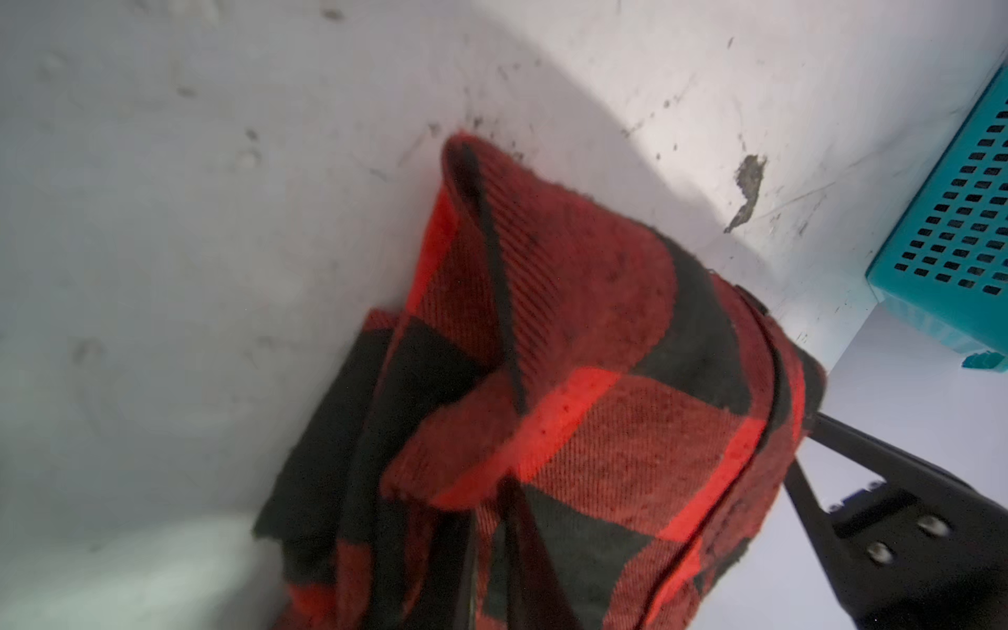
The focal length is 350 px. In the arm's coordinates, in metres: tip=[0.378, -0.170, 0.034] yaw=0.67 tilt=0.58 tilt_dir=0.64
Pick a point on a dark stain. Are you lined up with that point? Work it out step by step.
Dark stain: pixel (747, 185)
Going straight down, the gripper lands at: (459, 463)
Gap right in the image ≈ 0.126 m
Gap up in the image ≈ 0.066 m
Image right, in the arm's axes = (cos(yaw), sin(yaw)) = (cos(0.67), sin(0.67)) = (0.784, 0.621)
Image up, in the arm's axes = (-sin(yaw), cos(yaw)) = (-0.621, 0.784)
Move = gap right · image right + gap up · image up = 0.126 · (0.784, 0.621) + 0.066 · (-0.621, 0.784) = (0.058, 0.130) m
Goal = tip + move = (0.378, -0.170) + (0.058, 0.130) = (0.436, -0.040) m
Distance to move = √(0.058² + 0.130²) = 0.142 m
Lined up (within 0.02 m)? 0.142 ≥ 0.02, so no
